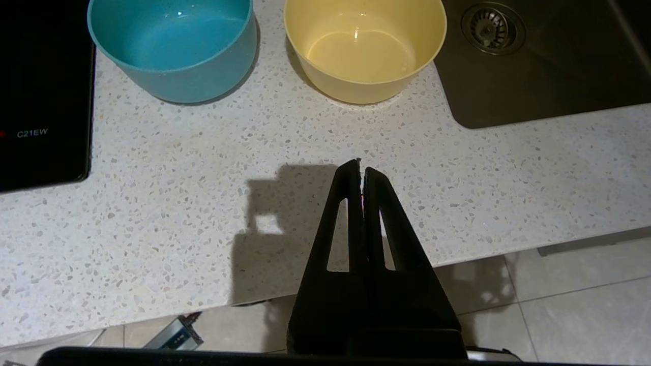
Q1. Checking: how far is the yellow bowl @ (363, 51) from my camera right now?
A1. 0.307 m

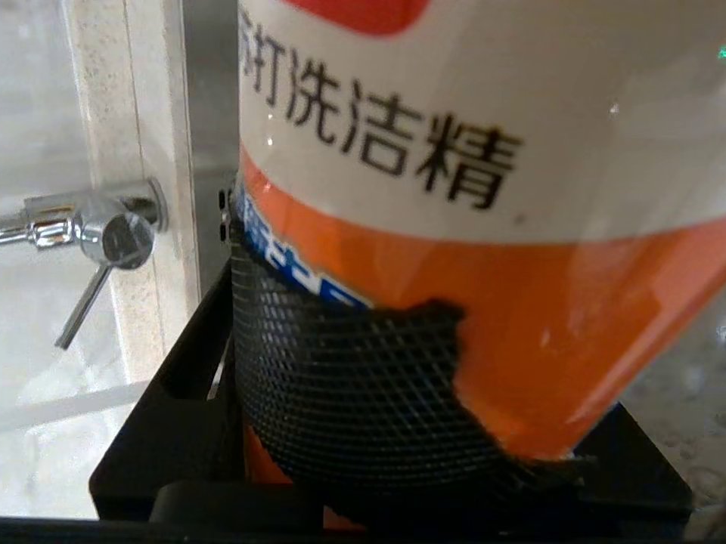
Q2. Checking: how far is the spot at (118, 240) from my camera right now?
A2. 0.359 m

